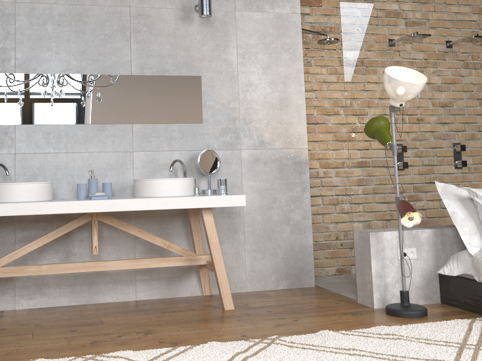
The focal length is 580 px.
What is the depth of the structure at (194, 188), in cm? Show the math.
Edge pixels: (177, 158), (189, 195)
Actual size ≈ 28.9 cm
Apparent size = sqrt((189 - 177)^2 + (195 - 158)^2) = 39 px
Distance from the camera = focal length * actual size / apparent size = 580 * 28.9 / 39 = 429.8 cm
